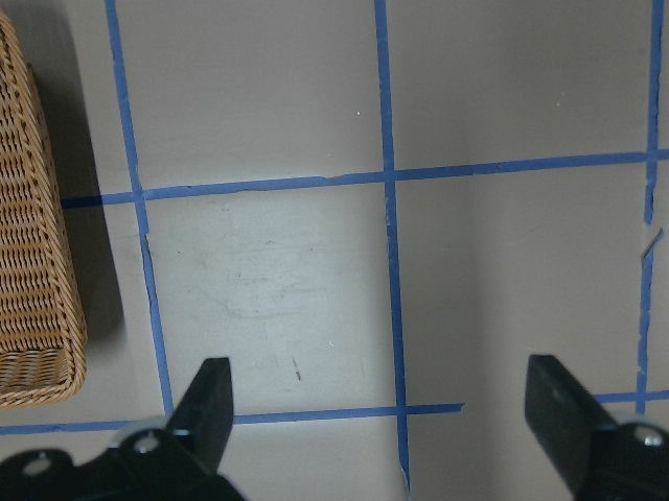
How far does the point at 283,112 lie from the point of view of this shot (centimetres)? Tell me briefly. The distance from the camera to the point at 283,112 is 45.2 cm.
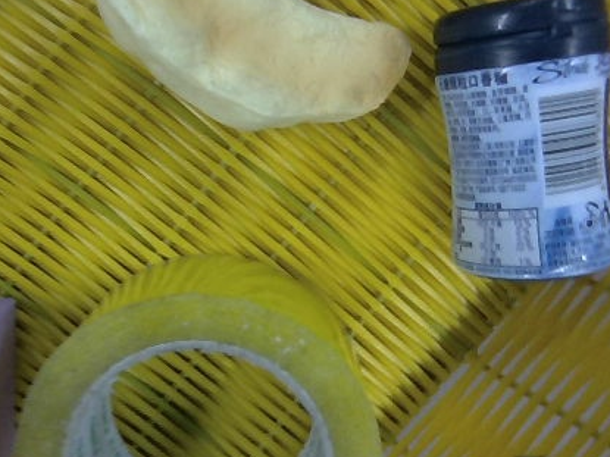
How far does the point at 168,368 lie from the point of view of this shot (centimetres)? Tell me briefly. The distance from the camera to the point at 168,368 is 24.7 cm.
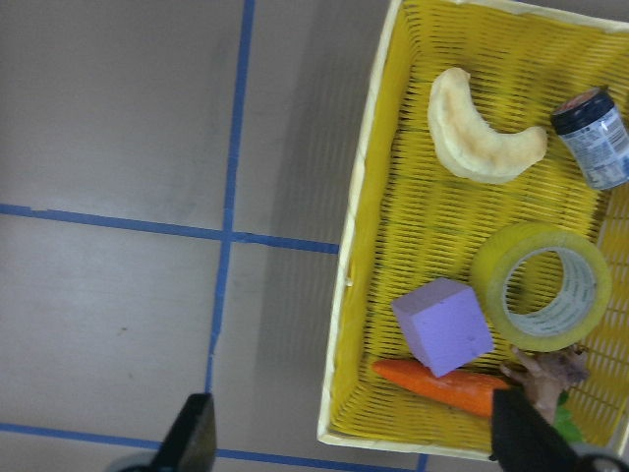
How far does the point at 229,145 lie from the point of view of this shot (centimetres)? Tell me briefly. The distance from the camera to the point at 229,145 is 42.8 cm.
